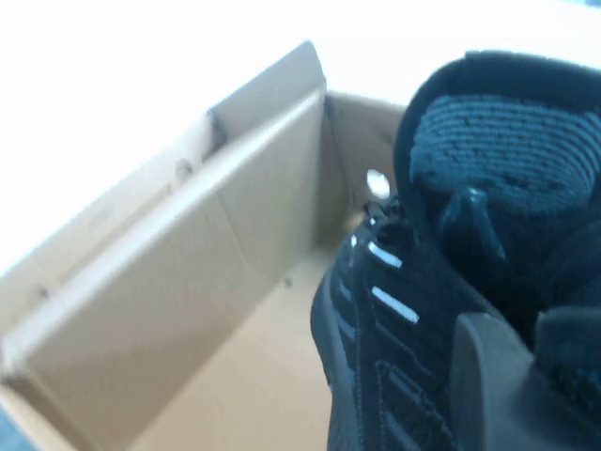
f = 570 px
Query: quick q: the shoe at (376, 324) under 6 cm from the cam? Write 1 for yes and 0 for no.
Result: 0
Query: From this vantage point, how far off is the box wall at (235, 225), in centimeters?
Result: 42.3 cm
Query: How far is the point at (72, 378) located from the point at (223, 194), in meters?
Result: 0.157 m
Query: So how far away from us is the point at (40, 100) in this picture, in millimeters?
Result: 503 mm
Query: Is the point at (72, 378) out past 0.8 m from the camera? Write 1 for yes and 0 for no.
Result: 0
